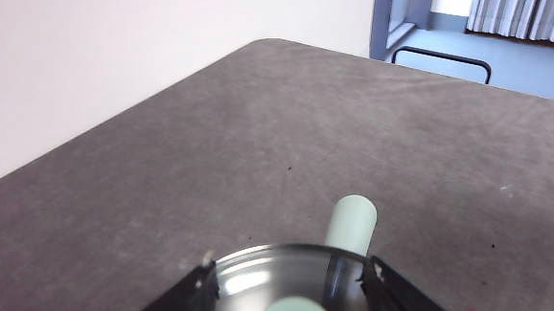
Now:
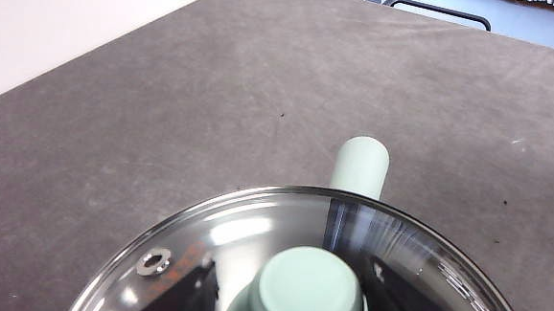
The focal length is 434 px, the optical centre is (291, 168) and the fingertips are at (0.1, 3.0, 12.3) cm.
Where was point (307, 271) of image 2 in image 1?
out of view
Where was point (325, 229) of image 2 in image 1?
[325, 278]
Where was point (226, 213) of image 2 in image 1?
[237, 268]
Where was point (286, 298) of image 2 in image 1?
out of view
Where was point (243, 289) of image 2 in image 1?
out of view
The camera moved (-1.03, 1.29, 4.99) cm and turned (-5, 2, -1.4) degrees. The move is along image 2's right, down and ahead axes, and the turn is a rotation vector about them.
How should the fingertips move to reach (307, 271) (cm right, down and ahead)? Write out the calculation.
In image 1: out of view, so can't triangulate
Estimated depth ~ 11.8 cm
Right of the camera = (x - centre x) * depth / focal length = (307 - 291) * 11.8 / 434 = 0.4 cm
Down from the camera = (y - centre y) * depth / focal length = (271 - 168) * 11.8 / 434 = 2.8 cm
Offset = (right, down, depth) - fingertips = (0.4, 2.8, 11.8) - (0.1, 3.0, 12.3) = (0.3, -0.2, -0.5) cm
If I closed now, would that point be between the fingertips? yes
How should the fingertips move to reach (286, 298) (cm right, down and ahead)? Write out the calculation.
In image 1: out of view, so can't triangulate
Estimated depth ~ 11.2 cm
Right of the camera = (x - centre x) * depth / focal length = (286 - 291) * 11.2 / 434 = -0.1 cm
Down from the camera = (y - centre y) * depth / focal length = (298 - 168) * 11.2 / 434 = 3.4 cm
Offset = (right, down, depth) - fingertips = (-0.1, 3.4, 11.2) - (0.1, 3.0, 12.3) = (-0.2, 0.4, -1.1) cm
If I closed now, would that point be between the fingertips? yes
